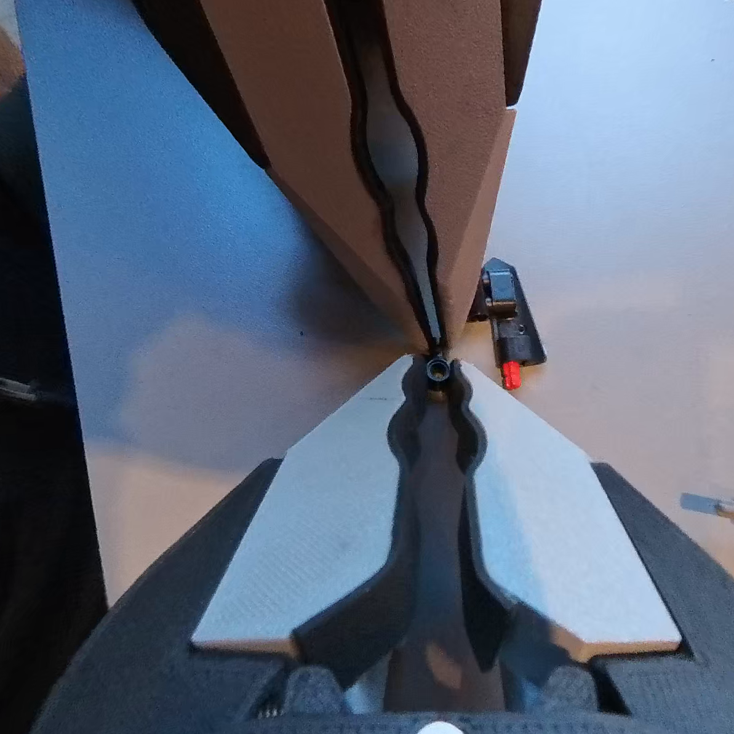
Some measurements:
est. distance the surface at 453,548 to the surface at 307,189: 4 inches
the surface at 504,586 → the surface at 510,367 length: 4 inches
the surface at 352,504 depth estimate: 3 inches
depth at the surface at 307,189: 5 inches
